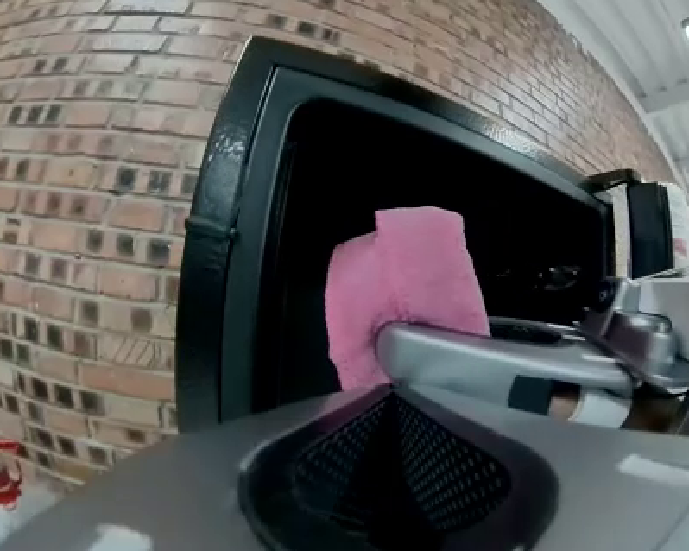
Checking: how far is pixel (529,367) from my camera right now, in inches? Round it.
3
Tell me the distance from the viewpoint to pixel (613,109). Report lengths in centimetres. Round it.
89
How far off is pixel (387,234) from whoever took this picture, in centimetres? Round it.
13
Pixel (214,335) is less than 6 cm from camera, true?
No.
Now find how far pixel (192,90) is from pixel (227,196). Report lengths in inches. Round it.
20
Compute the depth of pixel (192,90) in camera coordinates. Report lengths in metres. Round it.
0.42
